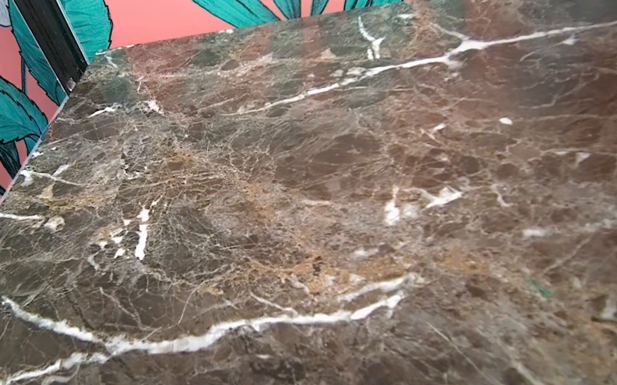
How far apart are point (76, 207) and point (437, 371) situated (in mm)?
234

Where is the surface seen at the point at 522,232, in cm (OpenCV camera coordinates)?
(9.9, 1.9, 21.0)

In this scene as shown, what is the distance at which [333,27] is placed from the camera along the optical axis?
0.364m

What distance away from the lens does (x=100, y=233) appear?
8.63 inches

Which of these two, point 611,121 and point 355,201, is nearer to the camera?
point 355,201

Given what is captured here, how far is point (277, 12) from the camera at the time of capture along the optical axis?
1.333ft

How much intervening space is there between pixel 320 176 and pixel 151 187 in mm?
116

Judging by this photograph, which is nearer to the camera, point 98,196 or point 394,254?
point 394,254

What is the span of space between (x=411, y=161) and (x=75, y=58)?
392mm

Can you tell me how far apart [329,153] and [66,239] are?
18.2 centimetres

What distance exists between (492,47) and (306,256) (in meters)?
0.219

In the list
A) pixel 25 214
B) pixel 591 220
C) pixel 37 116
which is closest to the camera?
pixel 591 220

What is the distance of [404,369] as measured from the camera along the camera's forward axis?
0.545 ft

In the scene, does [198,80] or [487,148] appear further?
[198,80]

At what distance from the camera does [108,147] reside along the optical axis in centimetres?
27.8

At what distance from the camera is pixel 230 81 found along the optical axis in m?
0.324

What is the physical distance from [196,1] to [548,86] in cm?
31.4

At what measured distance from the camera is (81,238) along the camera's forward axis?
21.8 centimetres

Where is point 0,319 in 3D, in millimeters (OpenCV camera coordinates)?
(-178, 69, 180)

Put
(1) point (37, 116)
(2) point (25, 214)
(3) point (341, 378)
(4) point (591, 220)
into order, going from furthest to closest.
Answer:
(1) point (37, 116)
(2) point (25, 214)
(4) point (591, 220)
(3) point (341, 378)

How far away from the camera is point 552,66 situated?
11.74 inches

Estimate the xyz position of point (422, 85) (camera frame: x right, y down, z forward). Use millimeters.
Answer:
(76, -70, 297)

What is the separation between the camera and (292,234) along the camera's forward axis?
214 millimetres
